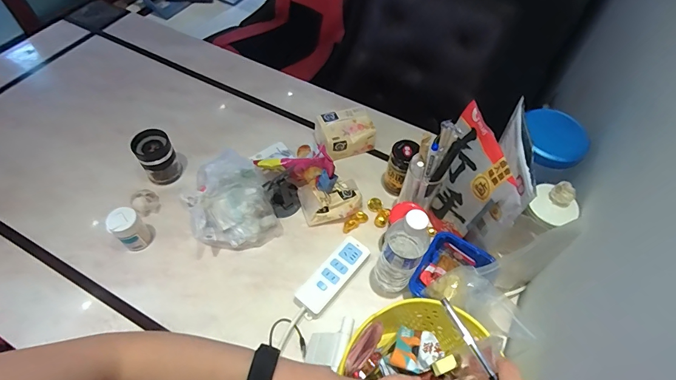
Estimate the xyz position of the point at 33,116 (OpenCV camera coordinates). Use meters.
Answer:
(-0.723, -0.174, 0.893)

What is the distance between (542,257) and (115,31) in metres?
1.266

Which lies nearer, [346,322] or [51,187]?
[346,322]

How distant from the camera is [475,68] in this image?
1134 mm

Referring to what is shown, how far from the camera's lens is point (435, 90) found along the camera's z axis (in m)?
1.203

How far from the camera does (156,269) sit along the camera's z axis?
2.341 feet

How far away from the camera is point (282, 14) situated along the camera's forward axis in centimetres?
193.3

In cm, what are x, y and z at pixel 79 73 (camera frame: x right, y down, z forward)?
(-66.5, -29.9, 96.6)

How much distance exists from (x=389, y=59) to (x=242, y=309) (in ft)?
3.030

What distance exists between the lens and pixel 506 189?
0.593 m

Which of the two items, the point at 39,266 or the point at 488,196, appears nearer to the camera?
the point at 488,196

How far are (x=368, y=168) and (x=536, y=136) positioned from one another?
35.1cm

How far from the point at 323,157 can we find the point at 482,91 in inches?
54.27

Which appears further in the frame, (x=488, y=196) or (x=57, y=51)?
(x=57, y=51)

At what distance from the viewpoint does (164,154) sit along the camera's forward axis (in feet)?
2.511

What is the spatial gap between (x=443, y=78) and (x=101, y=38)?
3.285 ft

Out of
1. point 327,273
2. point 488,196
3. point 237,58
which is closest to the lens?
point 488,196

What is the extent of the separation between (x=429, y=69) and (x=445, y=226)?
62.4cm

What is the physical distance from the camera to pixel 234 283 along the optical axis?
722mm

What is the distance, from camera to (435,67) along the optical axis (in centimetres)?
116.6

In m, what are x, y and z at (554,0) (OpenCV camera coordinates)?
(0.879, -0.770, 1.526)

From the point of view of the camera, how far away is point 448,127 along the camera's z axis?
62.5cm

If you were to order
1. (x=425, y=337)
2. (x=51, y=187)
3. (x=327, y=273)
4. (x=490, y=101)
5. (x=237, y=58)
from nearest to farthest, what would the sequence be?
1. (x=425, y=337)
2. (x=327, y=273)
3. (x=51, y=187)
4. (x=237, y=58)
5. (x=490, y=101)
